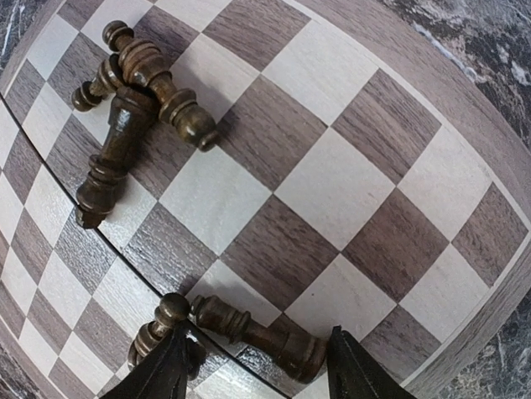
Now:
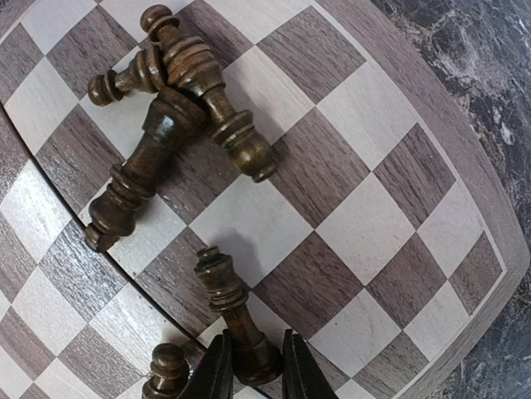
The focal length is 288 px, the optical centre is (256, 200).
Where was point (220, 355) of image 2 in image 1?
on the gripper
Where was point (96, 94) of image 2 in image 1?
[77, 103]
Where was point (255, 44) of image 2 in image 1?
[201, 32]
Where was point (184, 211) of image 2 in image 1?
[154, 188]
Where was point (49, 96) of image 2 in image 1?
[51, 112]
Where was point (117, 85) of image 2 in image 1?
[92, 92]
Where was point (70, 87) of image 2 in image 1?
[66, 102]
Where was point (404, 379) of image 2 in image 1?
[411, 363]
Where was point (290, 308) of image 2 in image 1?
[259, 276]
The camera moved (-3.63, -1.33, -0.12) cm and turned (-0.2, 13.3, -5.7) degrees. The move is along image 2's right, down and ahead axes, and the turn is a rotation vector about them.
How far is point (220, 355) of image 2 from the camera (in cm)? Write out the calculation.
In image 1: it moves with the camera, so can't triangulate
Depth by eye: about 7.8 cm
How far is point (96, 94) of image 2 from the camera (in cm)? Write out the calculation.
In image 1: (77, 103)
Lens distortion: too large to triangulate
Depth by eye: about 7.9 cm
